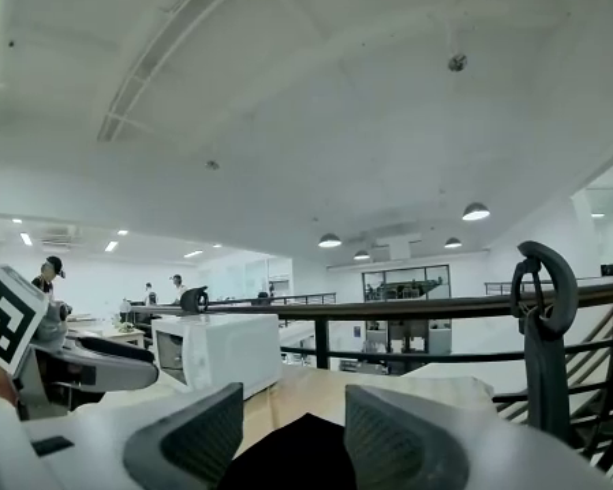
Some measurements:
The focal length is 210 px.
### Compare the depth of point (x=227, y=137) and point (x=408, y=186); which is closer to the camera?
point (x=227, y=137)

### Give an estimate of the distance between point (x=447, y=228) and point (x=299, y=156). [metres] Leave out the unit.
4.65

### What's the depth to point (x=103, y=258) in metres? Leave out the unit.
4.28

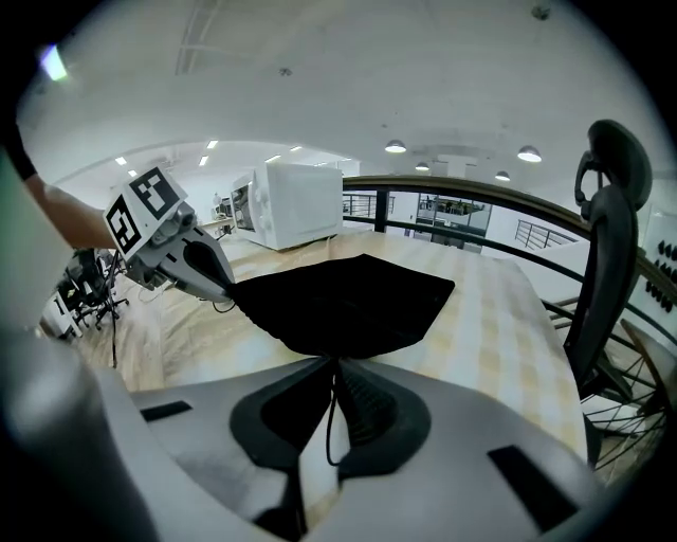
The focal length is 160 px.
### Compare the depth of point (x=321, y=242) and point (x=195, y=307); which is closer to the camera?
point (x=195, y=307)

### Give an estimate of the distance between point (x=198, y=281) and point (x=195, y=307). [metres] Leave out the unit.
0.13

### What's the depth to point (x=311, y=192) in metres? Leave out the unit.
0.46

